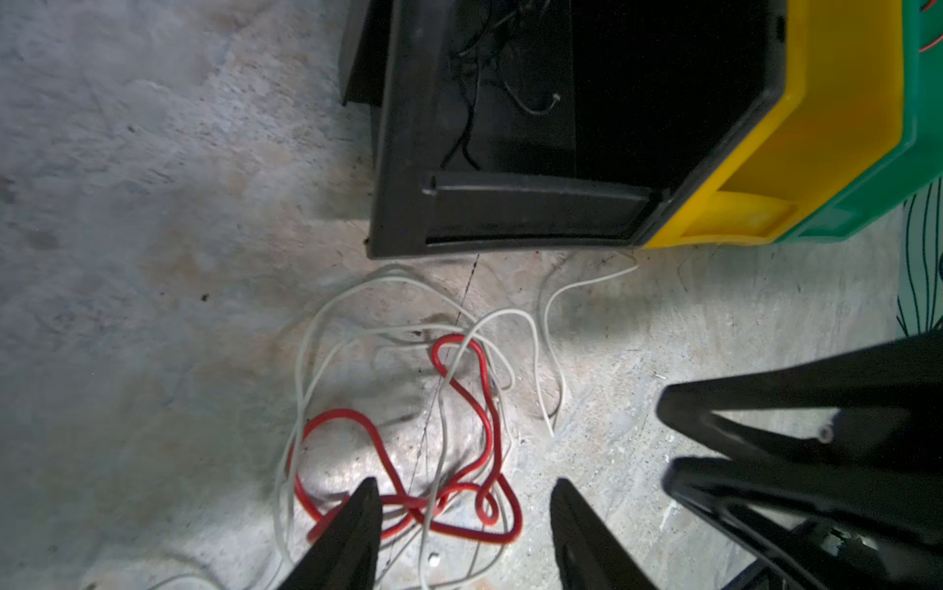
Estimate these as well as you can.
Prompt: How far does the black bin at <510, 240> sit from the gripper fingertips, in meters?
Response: 0.075

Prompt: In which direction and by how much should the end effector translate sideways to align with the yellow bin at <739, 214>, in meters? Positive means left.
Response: -0.140

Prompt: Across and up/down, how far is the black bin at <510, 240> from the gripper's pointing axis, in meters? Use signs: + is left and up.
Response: [-0.017, 0.055]

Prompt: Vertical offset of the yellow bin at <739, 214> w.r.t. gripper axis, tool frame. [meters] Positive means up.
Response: 0.051

